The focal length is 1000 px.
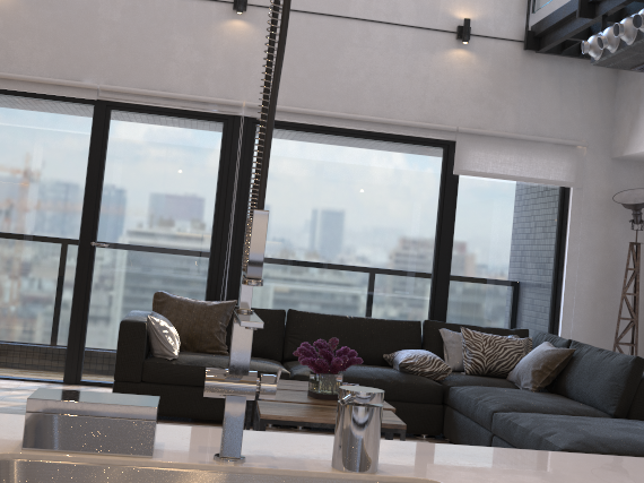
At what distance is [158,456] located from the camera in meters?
1.63

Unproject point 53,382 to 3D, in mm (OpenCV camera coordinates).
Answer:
(-1903, 1000, 7226)

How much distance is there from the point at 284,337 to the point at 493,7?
9.81ft

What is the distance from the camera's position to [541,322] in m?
7.72

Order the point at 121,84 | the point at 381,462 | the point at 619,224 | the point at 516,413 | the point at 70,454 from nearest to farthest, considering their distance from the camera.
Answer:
the point at 70,454 → the point at 381,462 → the point at 516,413 → the point at 121,84 → the point at 619,224

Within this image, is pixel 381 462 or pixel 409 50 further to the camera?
pixel 409 50

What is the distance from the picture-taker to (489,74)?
760 centimetres

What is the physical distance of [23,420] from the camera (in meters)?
1.83

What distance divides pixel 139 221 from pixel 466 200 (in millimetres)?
2458

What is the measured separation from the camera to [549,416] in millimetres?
5073

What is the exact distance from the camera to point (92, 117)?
7289mm

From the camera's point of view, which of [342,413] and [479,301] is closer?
[342,413]

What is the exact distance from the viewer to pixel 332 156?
24.7ft

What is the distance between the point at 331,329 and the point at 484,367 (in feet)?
3.51

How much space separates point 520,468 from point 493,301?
596 centimetres

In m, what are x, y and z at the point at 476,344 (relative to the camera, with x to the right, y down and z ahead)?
(1.04, 0.69, 6.73)

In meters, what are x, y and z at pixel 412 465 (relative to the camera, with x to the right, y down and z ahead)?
(0.16, 0.39, 1.74)

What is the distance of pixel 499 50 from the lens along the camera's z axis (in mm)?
7611

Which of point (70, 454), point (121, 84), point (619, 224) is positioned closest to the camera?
point (70, 454)

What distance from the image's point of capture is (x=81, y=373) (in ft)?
23.9

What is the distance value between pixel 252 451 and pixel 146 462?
212 mm

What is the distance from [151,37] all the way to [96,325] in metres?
2.12

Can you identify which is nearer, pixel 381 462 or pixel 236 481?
pixel 236 481
